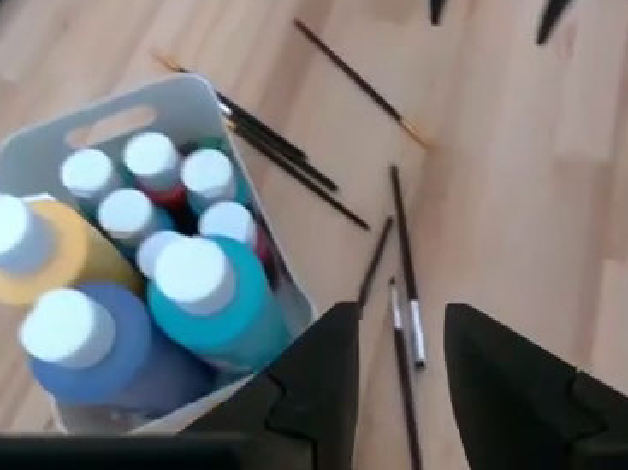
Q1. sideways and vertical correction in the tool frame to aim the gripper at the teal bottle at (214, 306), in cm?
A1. The sideways and vertical offset from the gripper's axis to the teal bottle at (214, 306) is 6.5 cm to the left and 4.5 cm down.

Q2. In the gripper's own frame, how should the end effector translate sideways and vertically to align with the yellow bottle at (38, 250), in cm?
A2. You'd move 13.9 cm to the left and 2.7 cm down.

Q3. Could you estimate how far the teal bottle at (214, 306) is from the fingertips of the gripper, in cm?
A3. About 12.6 cm straight-line.

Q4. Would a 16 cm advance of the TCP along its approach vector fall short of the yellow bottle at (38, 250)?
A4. No

